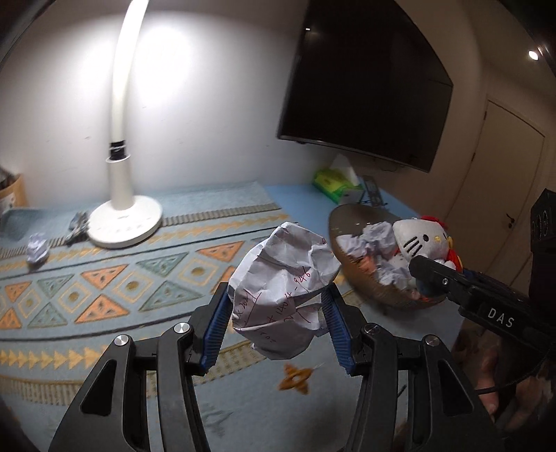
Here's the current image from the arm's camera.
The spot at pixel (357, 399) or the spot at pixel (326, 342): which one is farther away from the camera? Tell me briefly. Looks like the spot at pixel (326, 342).
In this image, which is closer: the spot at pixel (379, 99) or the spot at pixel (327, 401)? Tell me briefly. Closer: the spot at pixel (327, 401)
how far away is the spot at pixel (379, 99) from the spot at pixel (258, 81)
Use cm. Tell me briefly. About 33.1 cm, straight-line.
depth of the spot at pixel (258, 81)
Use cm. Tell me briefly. Its depth is about 38.7 cm.
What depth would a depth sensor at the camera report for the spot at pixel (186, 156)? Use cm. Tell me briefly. 41.7 cm from the camera.
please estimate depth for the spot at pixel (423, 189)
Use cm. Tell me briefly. Around 117.0 cm.
